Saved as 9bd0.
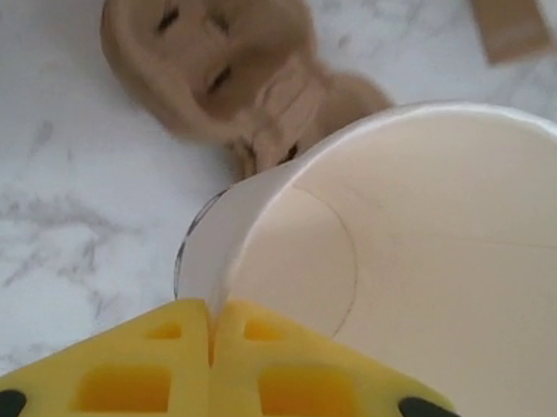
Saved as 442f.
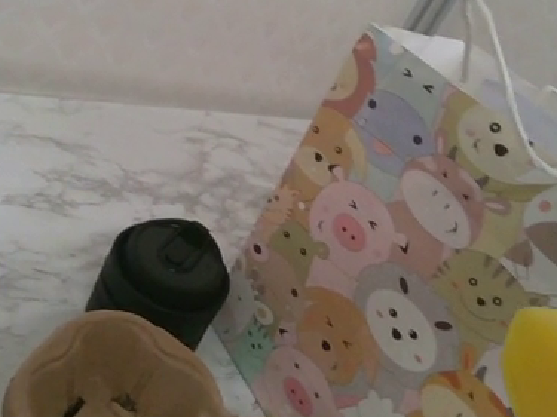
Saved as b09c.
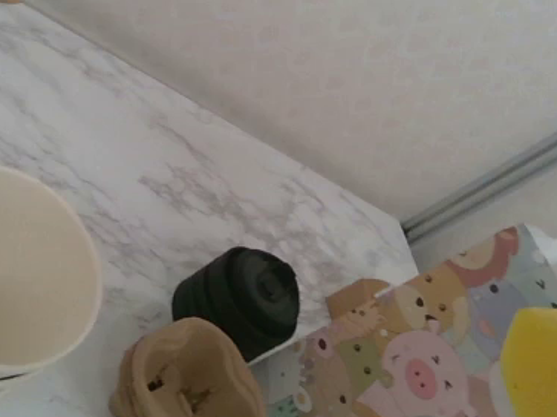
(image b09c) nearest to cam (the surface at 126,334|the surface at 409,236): the surface at 126,334
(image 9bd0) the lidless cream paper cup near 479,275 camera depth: 15cm
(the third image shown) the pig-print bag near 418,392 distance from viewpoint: 43cm
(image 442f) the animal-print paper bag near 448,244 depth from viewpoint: 33cm
